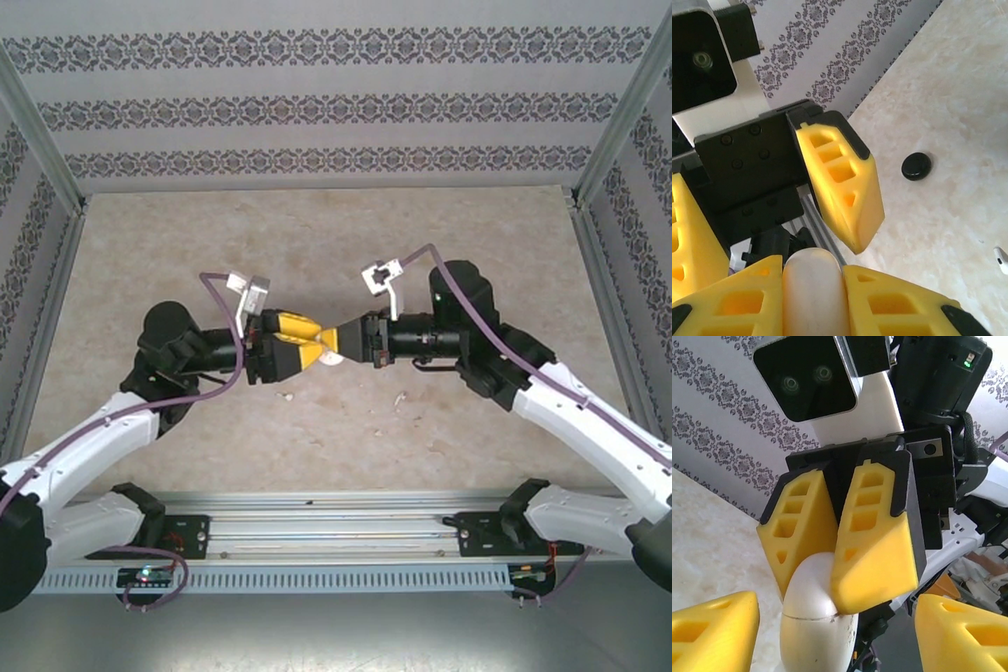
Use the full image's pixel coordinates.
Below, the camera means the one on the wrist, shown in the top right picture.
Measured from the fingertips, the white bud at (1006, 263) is 30.3 centimetres away.
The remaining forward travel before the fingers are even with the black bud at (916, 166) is 33.0 centimetres.
